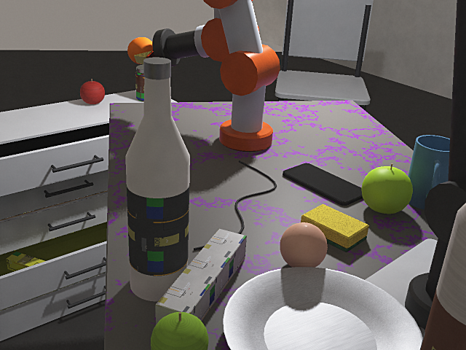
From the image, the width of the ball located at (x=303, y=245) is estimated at 6 centimeters.
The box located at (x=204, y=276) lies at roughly 68 centimeters from the camera.
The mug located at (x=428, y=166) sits 92 centimeters from the camera.
